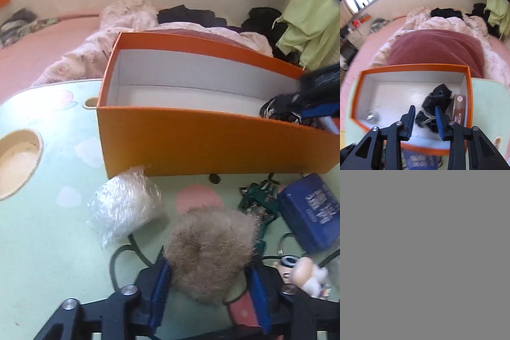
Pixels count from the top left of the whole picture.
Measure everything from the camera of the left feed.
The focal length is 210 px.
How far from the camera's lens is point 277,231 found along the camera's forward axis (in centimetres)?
15.8

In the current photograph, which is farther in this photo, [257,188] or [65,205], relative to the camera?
[257,188]

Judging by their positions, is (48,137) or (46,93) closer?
(48,137)

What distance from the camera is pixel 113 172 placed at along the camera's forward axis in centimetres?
16.1

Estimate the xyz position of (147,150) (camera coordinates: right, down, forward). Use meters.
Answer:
(-0.016, -0.014, 0.143)

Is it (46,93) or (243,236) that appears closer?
(243,236)

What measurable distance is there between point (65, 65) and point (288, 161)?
41.1 centimetres

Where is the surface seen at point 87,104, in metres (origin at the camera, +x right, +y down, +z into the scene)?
(-0.097, -0.076, 0.216)

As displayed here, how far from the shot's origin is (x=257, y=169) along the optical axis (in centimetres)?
18.4

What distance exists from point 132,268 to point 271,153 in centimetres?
14.4

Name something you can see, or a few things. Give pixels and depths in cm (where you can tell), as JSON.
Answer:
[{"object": "small figurine", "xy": [307, 273], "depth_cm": 10.1}, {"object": "clear plastic bag", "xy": [125, 205]}, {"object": "green table", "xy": [25, 255]}, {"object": "blue tin", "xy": [312, 211], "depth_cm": 14.8}, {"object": "orange box", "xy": [208, 144], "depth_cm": 14.5}, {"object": "brown pompom", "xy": [212, 255], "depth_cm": 10.0}]

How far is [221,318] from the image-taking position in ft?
0.368

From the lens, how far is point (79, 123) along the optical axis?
0.197m

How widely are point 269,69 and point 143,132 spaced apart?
0.712 ft

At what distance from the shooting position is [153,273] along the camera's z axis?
8.8 centimetres

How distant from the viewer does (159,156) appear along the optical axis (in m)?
0.151

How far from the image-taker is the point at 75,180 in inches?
6.30

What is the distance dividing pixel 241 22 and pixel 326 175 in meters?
1.294
